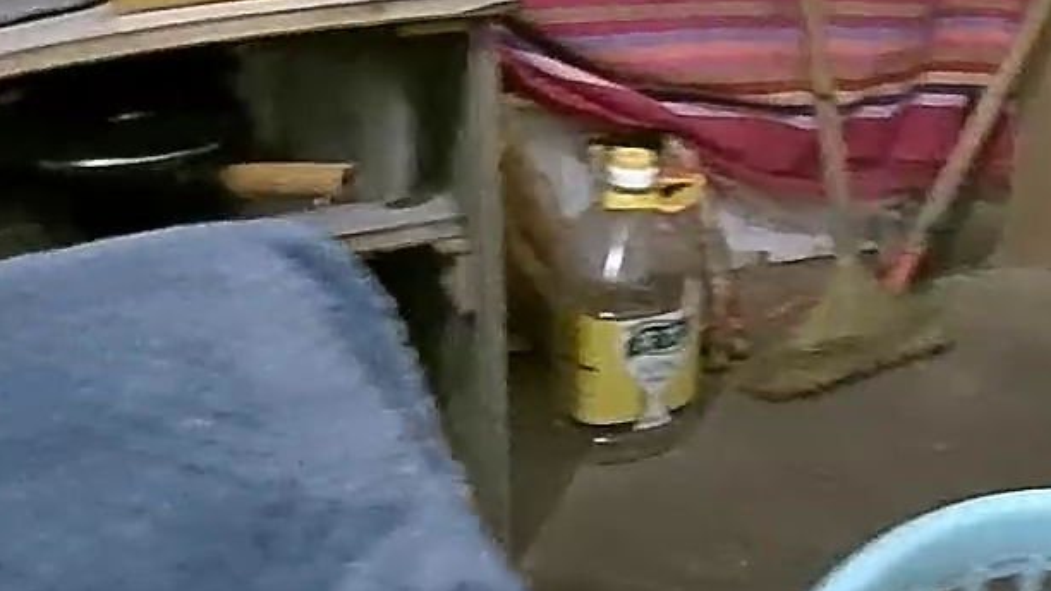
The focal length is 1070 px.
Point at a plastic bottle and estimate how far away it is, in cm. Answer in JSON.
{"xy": [632, 346], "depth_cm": 110.7}
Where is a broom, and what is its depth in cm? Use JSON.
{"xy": [862, 330], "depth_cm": 135.6}
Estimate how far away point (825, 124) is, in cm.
131.3
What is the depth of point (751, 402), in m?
1.282
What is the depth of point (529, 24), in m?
1.181
